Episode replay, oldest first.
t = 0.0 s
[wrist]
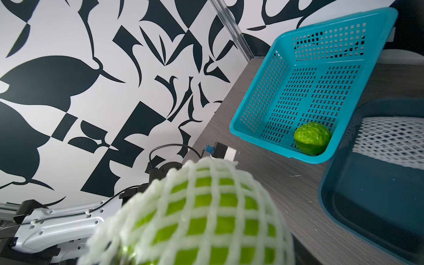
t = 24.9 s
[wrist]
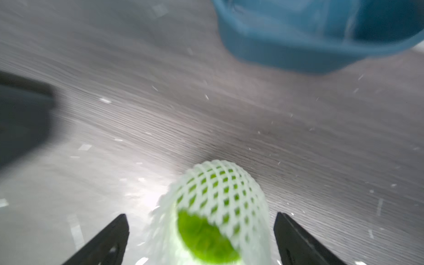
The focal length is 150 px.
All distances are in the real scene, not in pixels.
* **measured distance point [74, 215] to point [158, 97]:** 16.3 cm
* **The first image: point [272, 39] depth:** 59.5 cm
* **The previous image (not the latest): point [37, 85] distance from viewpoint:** 42.3 cm
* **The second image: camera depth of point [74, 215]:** 17.2 cm
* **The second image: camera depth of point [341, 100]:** 16.7 cm
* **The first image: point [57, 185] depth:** 54.4 cm
